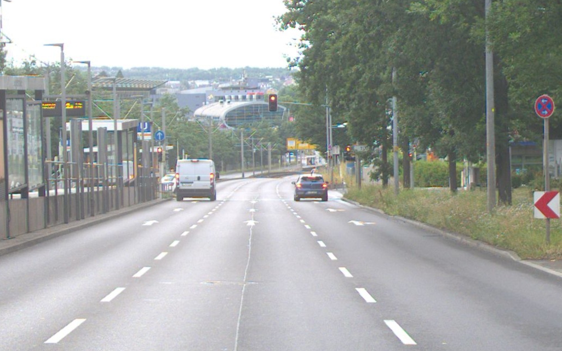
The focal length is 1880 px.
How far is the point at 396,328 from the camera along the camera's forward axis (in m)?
19.3

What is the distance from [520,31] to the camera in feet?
120

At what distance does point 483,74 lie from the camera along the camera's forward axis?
47.8 meters

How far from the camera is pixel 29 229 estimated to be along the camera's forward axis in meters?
42.0

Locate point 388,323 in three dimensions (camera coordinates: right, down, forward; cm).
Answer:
(115, 157, 2001)

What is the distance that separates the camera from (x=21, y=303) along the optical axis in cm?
2272

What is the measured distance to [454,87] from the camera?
159ft

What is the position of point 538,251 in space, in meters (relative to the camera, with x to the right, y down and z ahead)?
(4.75, 1.39, 34.61)

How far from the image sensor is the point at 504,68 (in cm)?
4380

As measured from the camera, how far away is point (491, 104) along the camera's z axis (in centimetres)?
4677

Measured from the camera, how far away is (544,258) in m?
33.9
